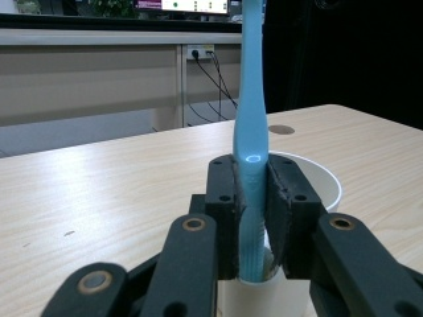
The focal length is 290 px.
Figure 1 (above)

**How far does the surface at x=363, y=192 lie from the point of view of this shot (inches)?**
12.9 inches

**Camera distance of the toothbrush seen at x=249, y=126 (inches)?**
3.6 inches

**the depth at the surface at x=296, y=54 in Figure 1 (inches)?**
54.8 inches

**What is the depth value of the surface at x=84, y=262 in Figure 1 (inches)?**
9.1 inches

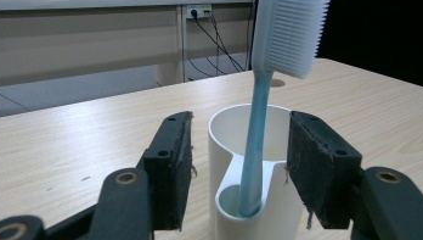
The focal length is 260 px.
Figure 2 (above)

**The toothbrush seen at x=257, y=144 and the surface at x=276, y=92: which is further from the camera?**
the surface at x=276, y=92

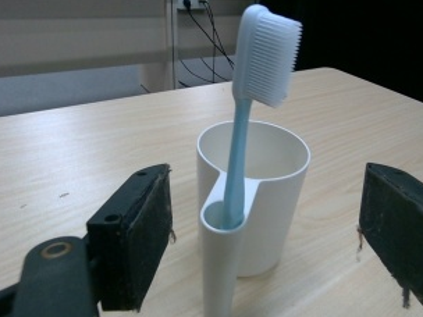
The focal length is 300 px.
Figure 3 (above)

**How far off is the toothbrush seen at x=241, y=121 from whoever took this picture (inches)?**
4.3 inches

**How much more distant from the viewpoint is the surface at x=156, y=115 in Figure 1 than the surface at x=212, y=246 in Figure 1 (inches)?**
73.9 inches

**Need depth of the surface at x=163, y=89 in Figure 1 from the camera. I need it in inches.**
60.7 inches

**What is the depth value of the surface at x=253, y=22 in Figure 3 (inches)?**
3.4 inches

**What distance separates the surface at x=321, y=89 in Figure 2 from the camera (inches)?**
19.1 inches

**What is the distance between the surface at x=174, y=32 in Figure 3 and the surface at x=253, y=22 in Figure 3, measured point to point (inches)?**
61.3 inches

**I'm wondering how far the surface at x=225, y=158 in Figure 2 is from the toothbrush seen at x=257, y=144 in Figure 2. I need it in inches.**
3.1 inches

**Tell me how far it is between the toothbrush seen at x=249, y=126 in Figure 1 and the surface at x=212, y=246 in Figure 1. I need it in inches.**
1.7 inches

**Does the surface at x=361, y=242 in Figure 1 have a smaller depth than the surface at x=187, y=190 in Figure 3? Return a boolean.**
true

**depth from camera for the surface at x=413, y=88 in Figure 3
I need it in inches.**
39.1 inches

